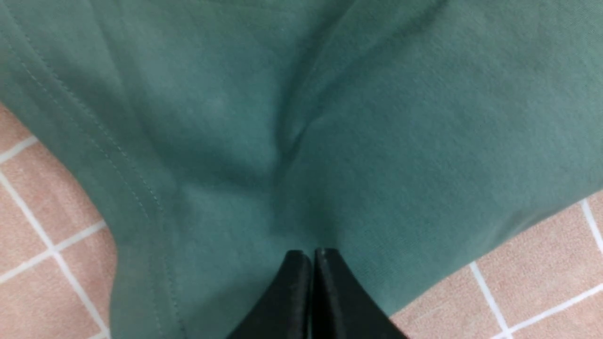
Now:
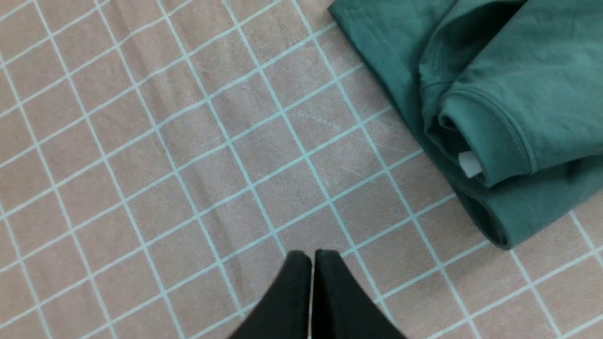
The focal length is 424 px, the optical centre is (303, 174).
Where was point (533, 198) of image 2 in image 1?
out of view
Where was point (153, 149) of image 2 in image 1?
out of view
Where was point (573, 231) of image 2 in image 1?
out of view
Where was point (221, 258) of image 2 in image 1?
[56, 242]
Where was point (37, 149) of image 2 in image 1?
out of view
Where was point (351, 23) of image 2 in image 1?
out of view
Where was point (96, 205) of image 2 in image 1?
out of view
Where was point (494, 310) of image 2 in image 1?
[546, 324]
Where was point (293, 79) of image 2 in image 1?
out of view
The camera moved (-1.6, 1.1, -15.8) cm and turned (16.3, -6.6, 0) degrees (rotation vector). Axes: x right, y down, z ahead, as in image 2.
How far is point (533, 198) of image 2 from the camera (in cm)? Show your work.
Same point in image 1: out of view, so can't triangulate
Depth by eye ≈ 26.2 cm
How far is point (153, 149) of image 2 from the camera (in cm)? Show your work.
Same point in image 1: out of view, so can't triangulate
Depth by eye ≈ 33.9 cm
